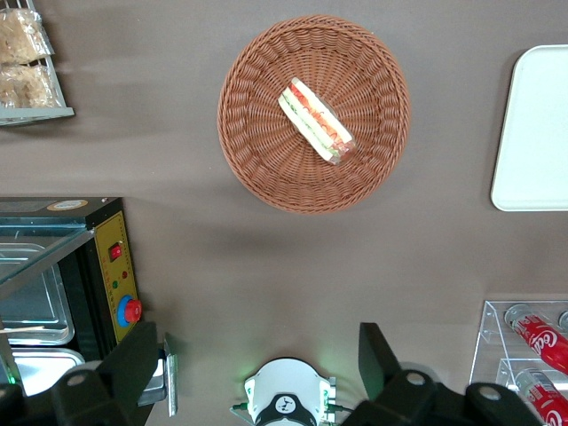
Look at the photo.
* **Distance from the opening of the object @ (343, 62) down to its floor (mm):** 47
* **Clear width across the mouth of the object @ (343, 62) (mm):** 275
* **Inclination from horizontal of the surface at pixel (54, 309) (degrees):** 5
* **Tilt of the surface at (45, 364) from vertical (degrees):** 88
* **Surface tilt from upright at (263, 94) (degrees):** 89
